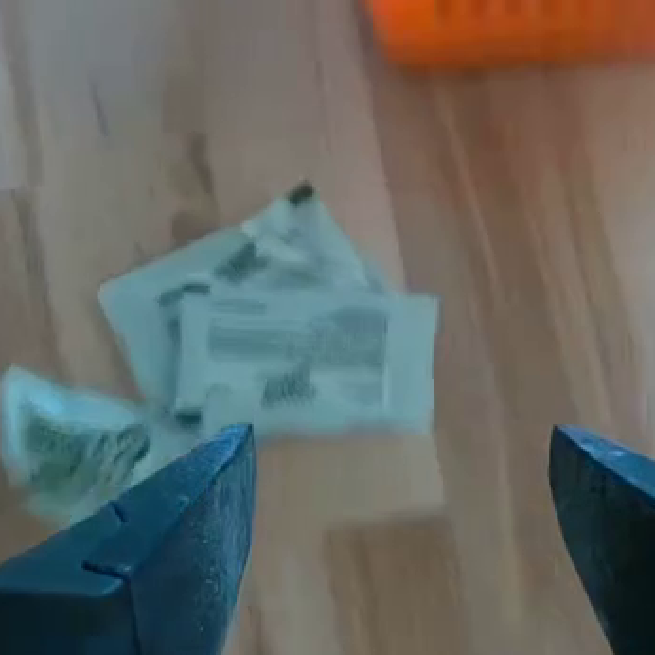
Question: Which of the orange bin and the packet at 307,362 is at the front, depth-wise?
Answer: the orange bin

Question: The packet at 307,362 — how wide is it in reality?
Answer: 0.036 m

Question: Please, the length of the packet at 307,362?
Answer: 0.063 m

